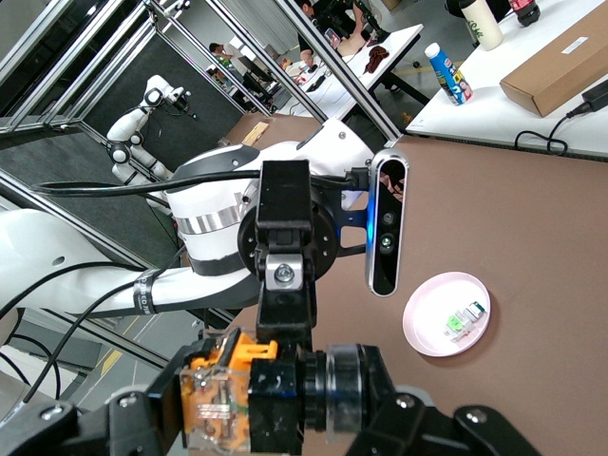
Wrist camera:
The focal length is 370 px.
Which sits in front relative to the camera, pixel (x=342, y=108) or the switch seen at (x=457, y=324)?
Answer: The switch seen at (x=457, y=324) is nearer the lens.
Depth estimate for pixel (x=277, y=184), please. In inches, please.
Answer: Maybe 7.1 inches.
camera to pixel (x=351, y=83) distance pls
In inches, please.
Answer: Maybe 46.1 inches.
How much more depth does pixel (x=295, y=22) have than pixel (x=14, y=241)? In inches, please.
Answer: It's 28.1 inches farther away.
